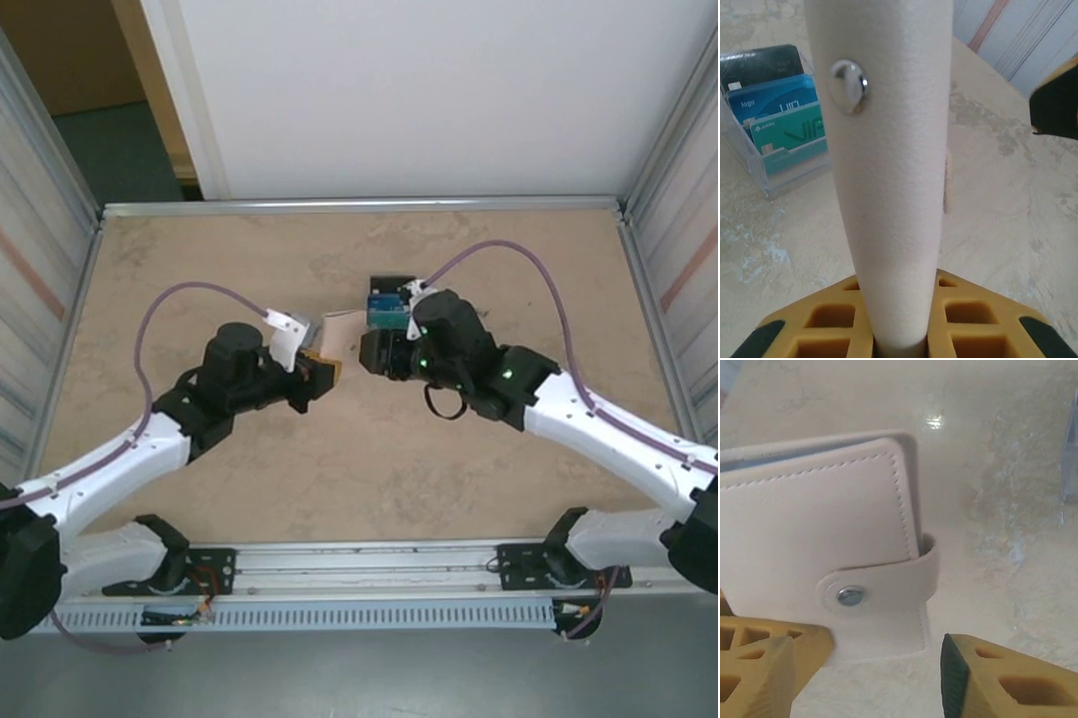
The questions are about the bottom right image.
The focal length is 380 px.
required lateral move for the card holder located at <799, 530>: left
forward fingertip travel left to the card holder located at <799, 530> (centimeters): 3.4
